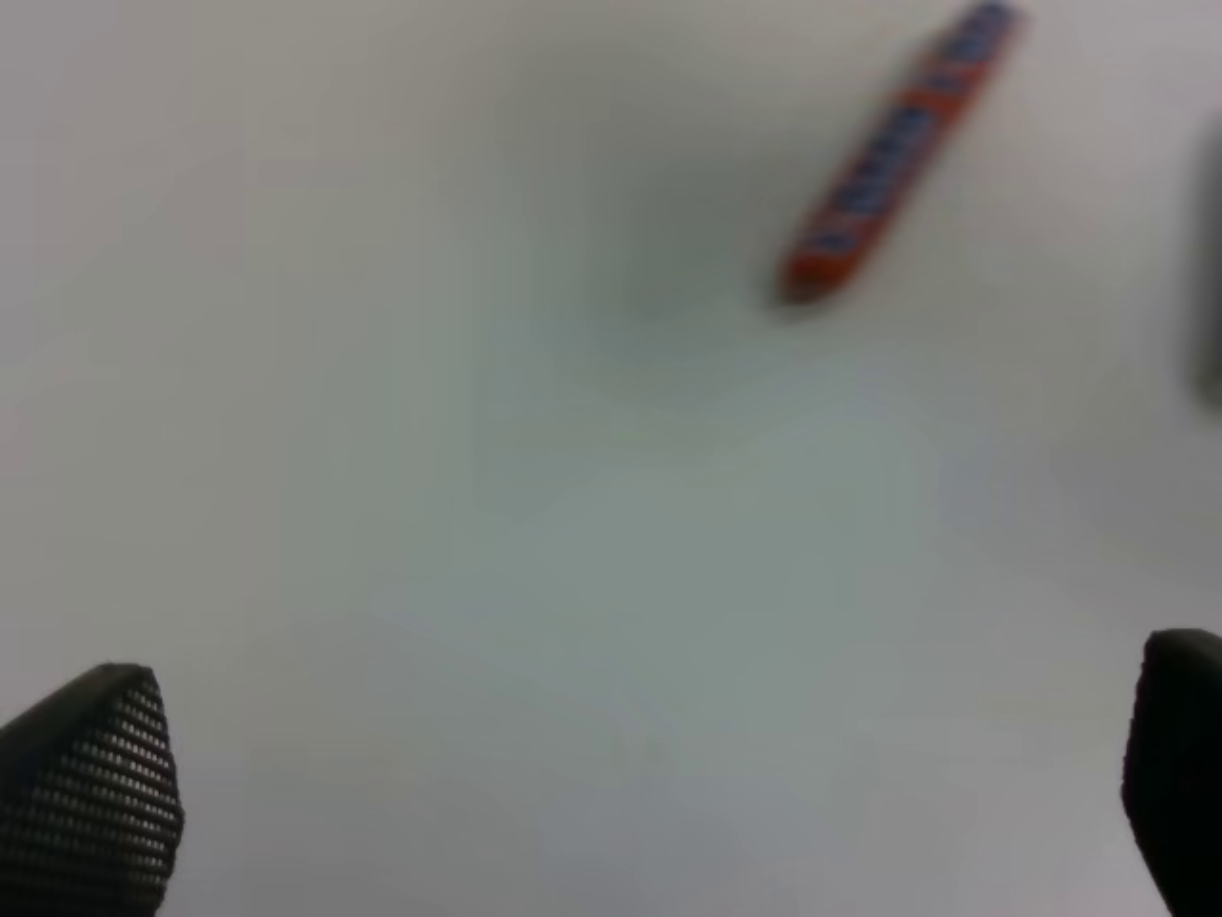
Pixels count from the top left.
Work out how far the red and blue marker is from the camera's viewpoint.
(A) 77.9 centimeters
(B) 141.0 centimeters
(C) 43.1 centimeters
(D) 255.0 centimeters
C
